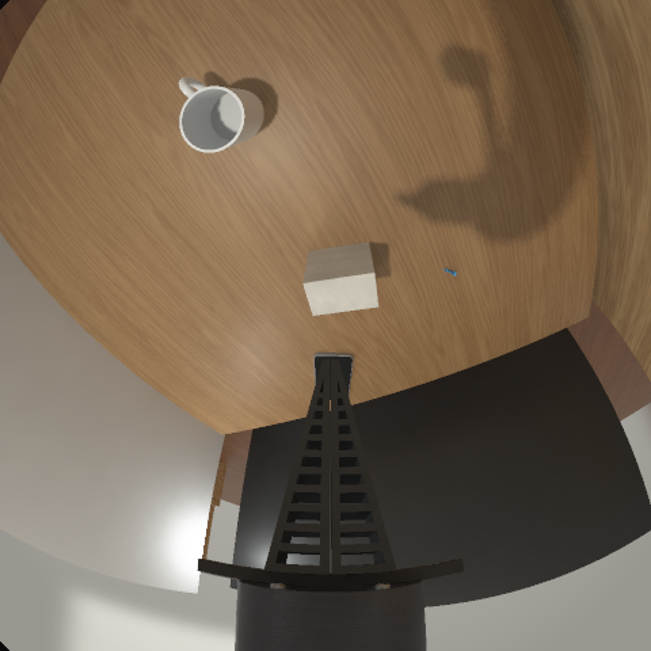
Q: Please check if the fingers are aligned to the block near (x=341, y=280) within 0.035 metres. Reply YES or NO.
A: NO.
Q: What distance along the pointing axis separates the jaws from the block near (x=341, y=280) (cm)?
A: About 18.2 centimetres.
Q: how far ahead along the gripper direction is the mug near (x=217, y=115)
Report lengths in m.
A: Around 0.262 metres to go.
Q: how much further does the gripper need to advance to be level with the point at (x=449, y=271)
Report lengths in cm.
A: About 25.6 centimetres.
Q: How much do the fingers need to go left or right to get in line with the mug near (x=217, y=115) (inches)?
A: That's 5.4 inches to the left.
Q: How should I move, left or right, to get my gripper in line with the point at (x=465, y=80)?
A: Right!
